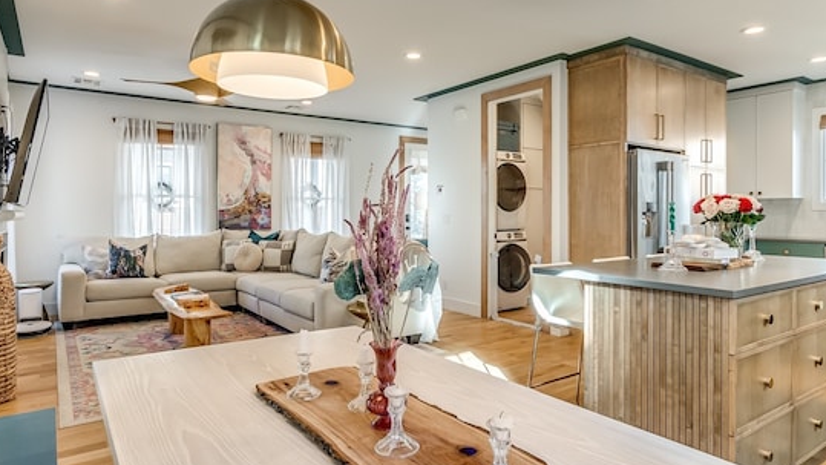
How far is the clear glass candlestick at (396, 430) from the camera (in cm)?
94.8
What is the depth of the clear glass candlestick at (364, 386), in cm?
117.7
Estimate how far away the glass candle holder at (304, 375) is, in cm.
125.9
